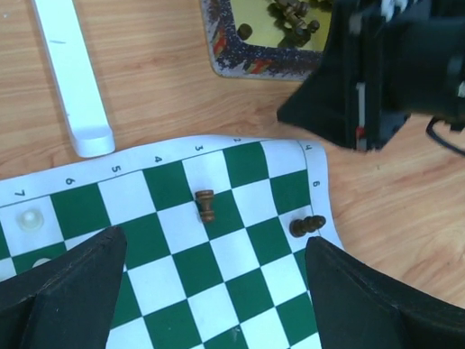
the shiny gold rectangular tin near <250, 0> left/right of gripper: right
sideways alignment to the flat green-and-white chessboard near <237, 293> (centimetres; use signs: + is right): 2
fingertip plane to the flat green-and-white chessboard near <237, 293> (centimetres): 7
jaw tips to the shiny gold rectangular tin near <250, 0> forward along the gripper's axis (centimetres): 35
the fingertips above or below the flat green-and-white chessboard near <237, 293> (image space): above
